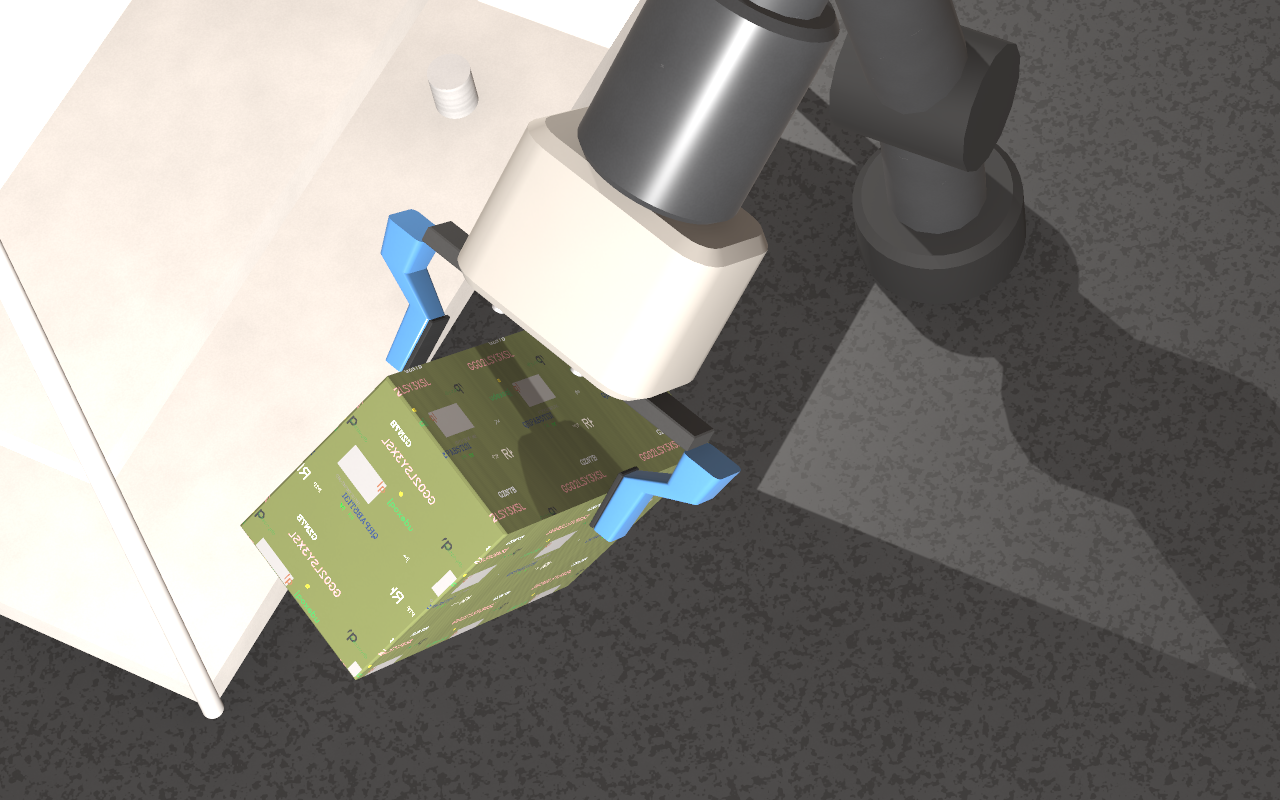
**I'd like the distance from the camera to the cap at (452, 86). Roughly is fine.**
It's about 172 centimetres away.

**If I'm looking through this camera, how far away is the box at (451, 499)? Roughly is fine.**
About 126 centimetres.

**For this image, determine the depth of the surface at (794, 124). Roughly is fine.**
173 centimetres or so.

**From the camera, how far is the surface at (593, 73)? Roughly is fine.**
Its depth is about 174 centimetres.

**Can you tell if the surface at (368, 218) is more than 89 centimetres away from the camera? Reply YES or NO.**
YES.

**the camera and the surface at (501, 319) more than 100 centimetres apart? Reply YES or NO.**
YES.

